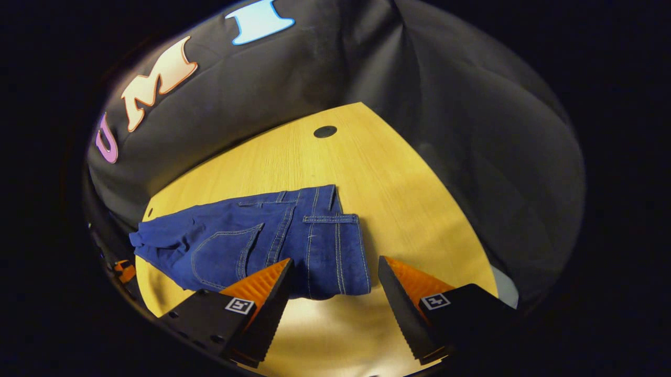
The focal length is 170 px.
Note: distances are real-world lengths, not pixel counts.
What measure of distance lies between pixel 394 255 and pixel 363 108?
449mm

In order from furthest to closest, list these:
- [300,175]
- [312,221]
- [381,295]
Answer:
[300,175] > [312,221] > [381,295]

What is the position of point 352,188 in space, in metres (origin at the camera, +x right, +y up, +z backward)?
(0.024, 0.007, -0.252)

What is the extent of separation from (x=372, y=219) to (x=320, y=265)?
0.312 ft

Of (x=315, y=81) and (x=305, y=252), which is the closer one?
(x=305, y=252)

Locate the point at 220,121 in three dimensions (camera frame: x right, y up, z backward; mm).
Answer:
(-348, 246, -377)

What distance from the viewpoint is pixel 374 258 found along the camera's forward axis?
0.177 meters

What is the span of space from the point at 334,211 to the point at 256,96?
1.393 ft

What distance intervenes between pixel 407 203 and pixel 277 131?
0.414 m

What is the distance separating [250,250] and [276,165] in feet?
0.687

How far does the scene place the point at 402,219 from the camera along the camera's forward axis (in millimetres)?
202

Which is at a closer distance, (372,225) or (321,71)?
(372,225)

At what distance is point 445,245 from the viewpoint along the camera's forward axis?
16.3cm

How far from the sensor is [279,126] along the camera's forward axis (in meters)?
0.467

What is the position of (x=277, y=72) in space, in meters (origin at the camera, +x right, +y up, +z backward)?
(-0.158, 0.365, -0.318)

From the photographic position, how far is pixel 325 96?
1.421 ft

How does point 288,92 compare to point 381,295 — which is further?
point 288,92

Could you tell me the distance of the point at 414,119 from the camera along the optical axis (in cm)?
56.1

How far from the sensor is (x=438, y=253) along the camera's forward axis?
0.524 feet

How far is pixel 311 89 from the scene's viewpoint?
40.0 cm

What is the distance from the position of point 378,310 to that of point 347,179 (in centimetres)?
21.5

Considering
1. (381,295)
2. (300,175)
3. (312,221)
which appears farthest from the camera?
(300,175)

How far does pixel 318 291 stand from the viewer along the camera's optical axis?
0.137m
